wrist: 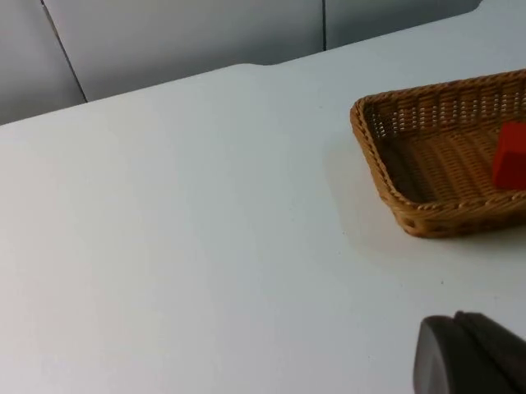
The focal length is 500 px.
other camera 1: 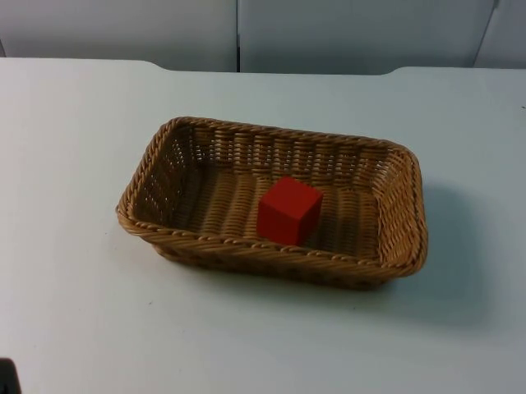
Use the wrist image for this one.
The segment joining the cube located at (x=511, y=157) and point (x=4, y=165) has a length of 24.2 inches.
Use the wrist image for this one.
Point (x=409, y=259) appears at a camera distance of 19.3 inches.
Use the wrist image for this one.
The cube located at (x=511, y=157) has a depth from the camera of 20.1 inches.
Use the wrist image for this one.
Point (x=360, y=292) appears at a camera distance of 18.6 inches.
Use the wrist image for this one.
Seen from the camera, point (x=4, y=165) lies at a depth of 26.5 inches.
